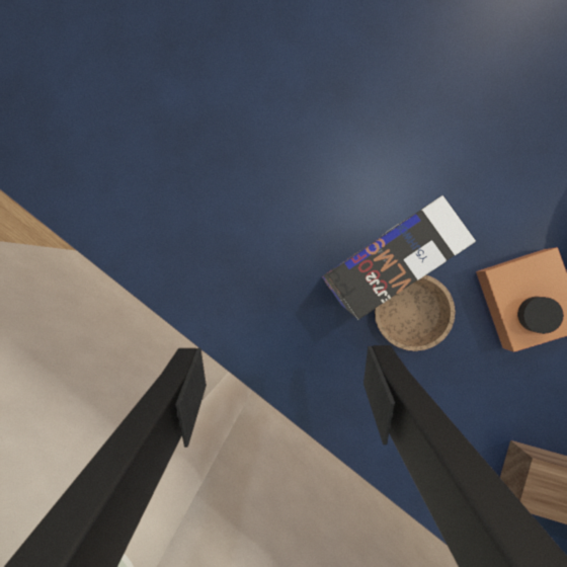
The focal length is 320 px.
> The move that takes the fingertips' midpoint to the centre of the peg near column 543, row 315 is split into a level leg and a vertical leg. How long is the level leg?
21.1 centimetres
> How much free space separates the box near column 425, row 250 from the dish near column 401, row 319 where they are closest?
0.6 centimetres
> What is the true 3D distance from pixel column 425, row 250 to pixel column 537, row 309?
16.5 centimetres
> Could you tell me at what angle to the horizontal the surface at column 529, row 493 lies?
1°
